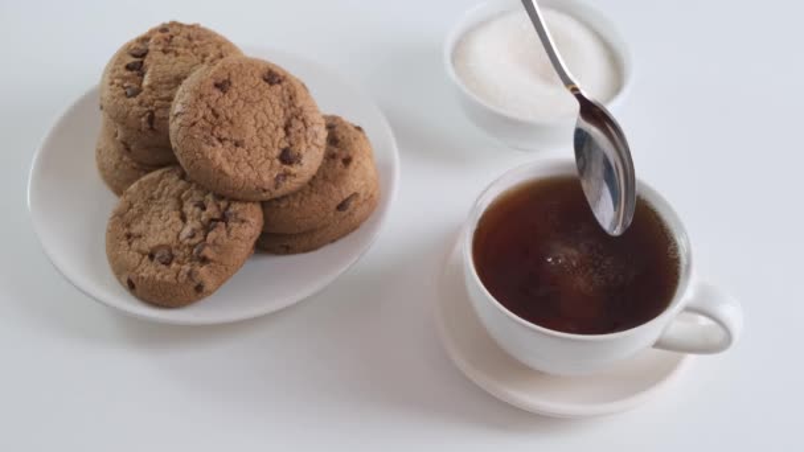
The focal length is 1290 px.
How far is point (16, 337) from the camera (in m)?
0.565
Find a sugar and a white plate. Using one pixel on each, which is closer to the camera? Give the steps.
Sugar: pixel (528, 65), depth ≈ 64.9 cm
White plate: pixel (261, 279), depth ≈ 55.6 cm
Compare the depths: 55.6 < 64.9
Closer to the camera: white plate
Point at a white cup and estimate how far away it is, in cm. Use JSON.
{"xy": [602, 345], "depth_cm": 49.3}
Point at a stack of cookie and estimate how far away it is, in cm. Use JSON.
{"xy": [220, 165], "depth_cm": 53.6}
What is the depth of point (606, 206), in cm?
53.5
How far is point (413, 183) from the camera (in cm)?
62.6
